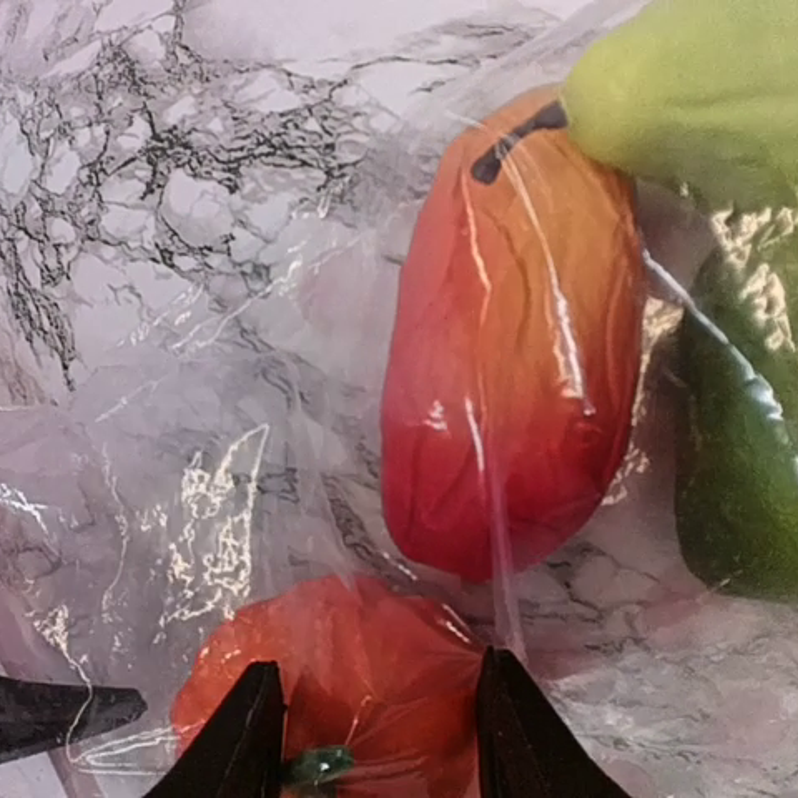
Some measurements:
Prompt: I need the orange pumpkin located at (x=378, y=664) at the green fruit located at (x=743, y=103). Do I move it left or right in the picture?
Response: right

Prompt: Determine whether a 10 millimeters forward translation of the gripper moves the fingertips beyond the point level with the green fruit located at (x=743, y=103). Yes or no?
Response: no

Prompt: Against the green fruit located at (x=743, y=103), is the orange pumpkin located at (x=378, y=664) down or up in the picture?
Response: down

